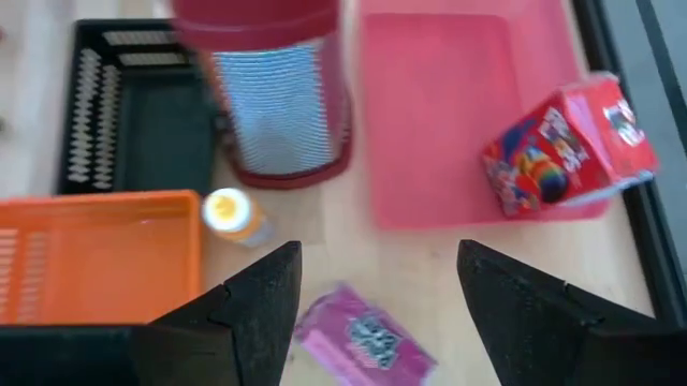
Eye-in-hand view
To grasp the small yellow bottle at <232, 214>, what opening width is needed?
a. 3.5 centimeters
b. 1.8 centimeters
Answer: a
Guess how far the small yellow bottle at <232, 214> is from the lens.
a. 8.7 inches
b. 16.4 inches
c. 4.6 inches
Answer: a
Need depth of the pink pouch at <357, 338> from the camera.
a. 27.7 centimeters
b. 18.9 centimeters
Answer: b
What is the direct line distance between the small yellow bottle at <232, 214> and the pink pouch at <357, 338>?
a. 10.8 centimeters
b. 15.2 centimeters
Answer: a
